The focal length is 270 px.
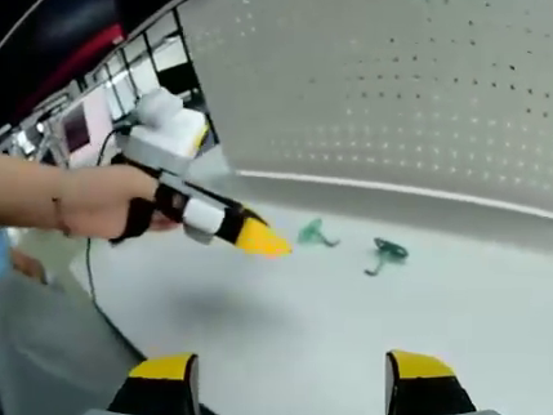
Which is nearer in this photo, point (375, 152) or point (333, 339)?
point (333, 339)

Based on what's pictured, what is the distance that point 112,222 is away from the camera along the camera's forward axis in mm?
231

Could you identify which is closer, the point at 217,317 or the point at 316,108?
the point at 217,317

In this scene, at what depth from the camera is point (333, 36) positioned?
12.41 inches

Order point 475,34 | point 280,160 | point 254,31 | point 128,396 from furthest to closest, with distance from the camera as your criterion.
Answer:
point 280,160
point 254,31
point 475,34
point 128,396

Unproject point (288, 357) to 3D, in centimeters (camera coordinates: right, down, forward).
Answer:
(1.0, 13.9, 22.6)

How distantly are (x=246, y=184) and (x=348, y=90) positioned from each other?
0.907 ft

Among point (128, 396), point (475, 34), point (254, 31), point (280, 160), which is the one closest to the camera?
point (128, 396)

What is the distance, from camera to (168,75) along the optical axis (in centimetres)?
268.7

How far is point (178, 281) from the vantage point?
354mm

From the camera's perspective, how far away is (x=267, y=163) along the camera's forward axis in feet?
1.736

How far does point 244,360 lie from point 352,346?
0.105 metres

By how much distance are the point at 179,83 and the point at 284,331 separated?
3194 mm

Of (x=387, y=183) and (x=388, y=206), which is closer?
(x=388, y=206)

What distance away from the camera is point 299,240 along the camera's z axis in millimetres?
362

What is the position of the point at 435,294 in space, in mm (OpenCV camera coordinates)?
(161, 87, 235)

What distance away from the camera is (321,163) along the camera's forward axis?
458 millimetres

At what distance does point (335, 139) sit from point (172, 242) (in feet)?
1.046

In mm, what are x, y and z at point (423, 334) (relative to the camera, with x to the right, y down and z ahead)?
(134, 115, 204)

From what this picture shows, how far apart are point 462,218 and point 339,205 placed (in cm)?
18.4

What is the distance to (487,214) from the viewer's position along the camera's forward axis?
0.982 ft

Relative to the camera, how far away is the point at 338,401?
17.8cm

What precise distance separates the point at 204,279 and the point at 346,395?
23.3 centimetres
